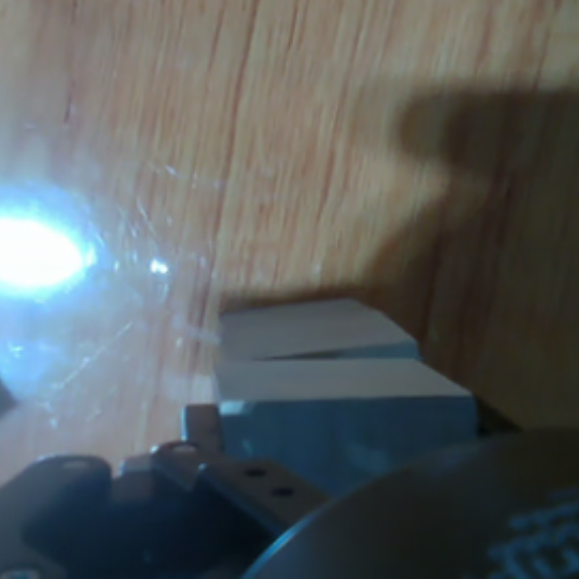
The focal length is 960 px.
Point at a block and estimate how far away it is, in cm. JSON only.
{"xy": [319, 330], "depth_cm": 27.9}
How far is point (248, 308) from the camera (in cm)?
34.3
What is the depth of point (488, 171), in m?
0.349
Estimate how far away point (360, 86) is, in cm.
35.0
